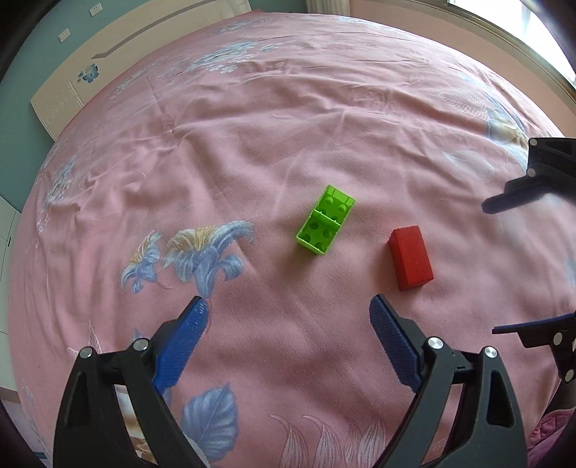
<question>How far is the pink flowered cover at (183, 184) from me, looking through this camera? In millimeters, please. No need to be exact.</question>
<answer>Around 206 mm.</answer>
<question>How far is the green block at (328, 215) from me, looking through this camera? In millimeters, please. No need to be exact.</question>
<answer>Around 144 mm.</answer>
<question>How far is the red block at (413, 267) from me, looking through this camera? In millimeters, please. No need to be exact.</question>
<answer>Around 126 mm.</answer>
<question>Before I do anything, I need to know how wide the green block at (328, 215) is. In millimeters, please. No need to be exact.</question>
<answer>Maybe 22 mm.</answer>
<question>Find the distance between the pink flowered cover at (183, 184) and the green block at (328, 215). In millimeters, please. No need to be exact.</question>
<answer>Close to 156 mm.</answer>
